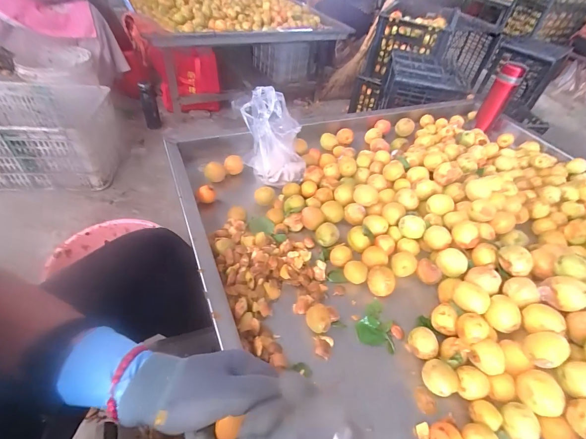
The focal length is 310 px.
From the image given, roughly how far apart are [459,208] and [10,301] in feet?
2.315

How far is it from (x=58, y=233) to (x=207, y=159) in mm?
737

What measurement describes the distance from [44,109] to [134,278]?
1.210 metres

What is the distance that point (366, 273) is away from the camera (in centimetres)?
56.4

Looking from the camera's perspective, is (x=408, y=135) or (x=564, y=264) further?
(x=408, y=135)

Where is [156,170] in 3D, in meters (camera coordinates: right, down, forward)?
(-0.640, -0.229, 1.459)

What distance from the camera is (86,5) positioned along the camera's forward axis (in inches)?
54.99

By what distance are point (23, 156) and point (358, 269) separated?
49.87 inches

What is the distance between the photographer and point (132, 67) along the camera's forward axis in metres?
1.626

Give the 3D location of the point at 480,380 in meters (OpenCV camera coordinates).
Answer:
(0.259, 0.223, 0.431)

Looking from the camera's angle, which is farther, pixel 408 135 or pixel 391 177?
pixel 408 135

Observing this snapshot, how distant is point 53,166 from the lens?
1165 mm

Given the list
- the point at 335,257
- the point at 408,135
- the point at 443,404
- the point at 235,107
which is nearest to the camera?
the point at 443,404

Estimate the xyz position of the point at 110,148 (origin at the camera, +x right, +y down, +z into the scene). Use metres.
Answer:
(-0.857, -0.331, 1.460)

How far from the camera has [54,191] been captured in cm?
122.4

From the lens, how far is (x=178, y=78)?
1.642 m

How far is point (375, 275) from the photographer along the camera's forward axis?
546 millimetres

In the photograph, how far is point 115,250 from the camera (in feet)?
1.745

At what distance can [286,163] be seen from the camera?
0.754m

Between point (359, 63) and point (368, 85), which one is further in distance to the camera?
point (359, 63)

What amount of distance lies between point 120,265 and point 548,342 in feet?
2.210

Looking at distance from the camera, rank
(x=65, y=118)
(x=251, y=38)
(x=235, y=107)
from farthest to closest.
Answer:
(x=235, y=107) > (x=251, y=38) > (x=65, y=118)

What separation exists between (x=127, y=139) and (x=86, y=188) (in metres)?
0.358
